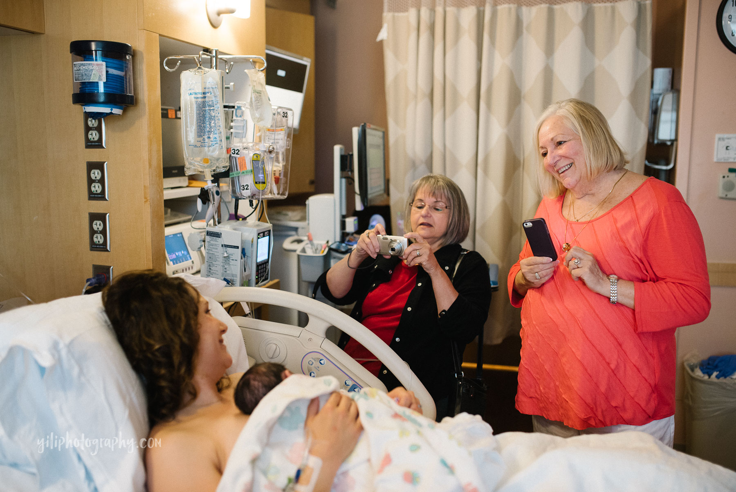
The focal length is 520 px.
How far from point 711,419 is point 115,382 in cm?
241

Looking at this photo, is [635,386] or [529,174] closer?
[635,386]

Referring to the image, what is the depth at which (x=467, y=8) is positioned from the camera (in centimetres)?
282

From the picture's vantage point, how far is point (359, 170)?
2.59 meters

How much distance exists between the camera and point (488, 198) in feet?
9.59

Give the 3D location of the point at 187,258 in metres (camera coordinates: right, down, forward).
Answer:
(-0.77, 0.05, 2.20)

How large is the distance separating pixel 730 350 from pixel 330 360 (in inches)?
78.8

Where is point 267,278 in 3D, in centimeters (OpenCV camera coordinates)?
(-41, 13, 209)

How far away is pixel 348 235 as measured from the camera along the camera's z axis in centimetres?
286

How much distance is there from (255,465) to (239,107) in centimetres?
133

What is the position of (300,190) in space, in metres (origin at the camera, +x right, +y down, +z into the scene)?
(-0.45, -0.37, 3.47)

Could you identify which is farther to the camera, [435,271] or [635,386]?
[435,271]

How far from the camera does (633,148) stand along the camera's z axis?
274 cm

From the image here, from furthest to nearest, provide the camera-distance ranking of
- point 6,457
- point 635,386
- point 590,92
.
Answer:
point 590,92, point 635,386, point 6,457

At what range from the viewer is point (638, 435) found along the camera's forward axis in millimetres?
1171

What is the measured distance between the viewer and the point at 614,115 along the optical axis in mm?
2732

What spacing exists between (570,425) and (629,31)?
212 centimetres

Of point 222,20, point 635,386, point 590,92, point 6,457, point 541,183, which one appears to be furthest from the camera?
point 590,92

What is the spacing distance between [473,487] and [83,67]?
1.61 meters

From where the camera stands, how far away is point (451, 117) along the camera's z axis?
292 centimetres

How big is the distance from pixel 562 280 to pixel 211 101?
1.32m

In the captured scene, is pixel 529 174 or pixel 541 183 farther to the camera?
pixel 529 174

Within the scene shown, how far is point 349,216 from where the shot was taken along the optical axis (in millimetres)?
3654
